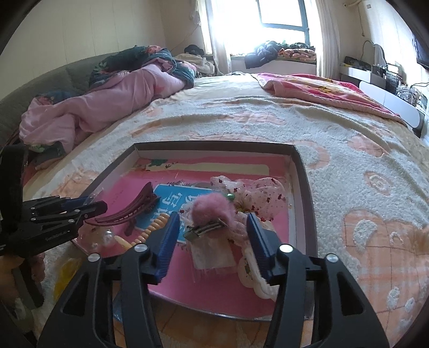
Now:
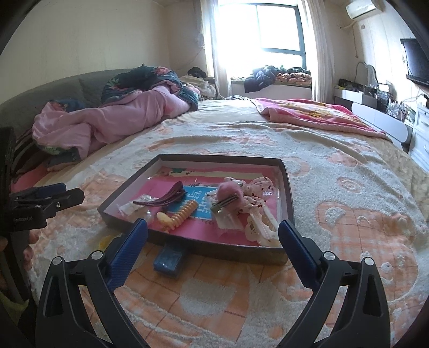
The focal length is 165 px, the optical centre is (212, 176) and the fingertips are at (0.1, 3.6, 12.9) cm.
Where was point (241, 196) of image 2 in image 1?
[231, 219]
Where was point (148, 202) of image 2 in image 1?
[102, 221]
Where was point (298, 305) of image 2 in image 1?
out of view
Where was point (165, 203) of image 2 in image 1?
[128, 216]
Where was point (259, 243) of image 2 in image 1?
[257, 295]
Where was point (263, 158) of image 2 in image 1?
[268, 144]
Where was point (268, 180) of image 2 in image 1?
[277, 184]
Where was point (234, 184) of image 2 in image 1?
[220, 197]
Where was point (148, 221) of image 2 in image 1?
[109, 243]
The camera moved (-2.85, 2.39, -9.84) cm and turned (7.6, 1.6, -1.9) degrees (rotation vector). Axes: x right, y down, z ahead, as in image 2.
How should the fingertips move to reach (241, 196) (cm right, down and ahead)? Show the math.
Same point in image 1: (231, 219)
Lens distortion: small
With the camera's turn undone = (231, 219) rotated by (-7.6, -1.6, 1.9) degrees = (225, 244)
Parallax in y = 244 − 196 = 48 px
Pixels from centre = 244 − 176 = 68 px
Depth = (focal length × move down − pixels from centre × move ahead) / parallax = (165 × 2.39 − 68 × (-9.84)) / 48 = (394.35 − (-669.12)) / 48 = 1063.47 / 48 = 22.2 cm
Right of the camera = (x − centre x) × depth / focal length = (241 − 212) × 22.2 / 165 = 3.9 cm
Down from the camera = (y − centre y) × depth / focal length = (196 − 176) × 22.2 / 165 = 2.7 cm
Offset = (right, down, depth) − fingertips = (3.9, 2.7, 22.2) − (0.1, 3.6, 12.9) = (3.8, -0.9, 9.3) cm
Would the fingertips close on that exact spot? no
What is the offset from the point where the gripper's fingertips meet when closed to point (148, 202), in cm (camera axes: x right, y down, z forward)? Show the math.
Same point in image 1: (102, 221)
Lens distortion: too large to triangulate
Depth by eye ≈ 24.9 cm
Right of the camera ≈ -10.4 cm
Down from the camera ≈ 4.3 cm
Offset = (right, down, depth) − fingertips = (-10.4, 4.3, 24.9) − (0.1, 3.6, 12.9) = (-10.5, 0.7, 12.0) cm
Would the fingertips close on that exact spot? no
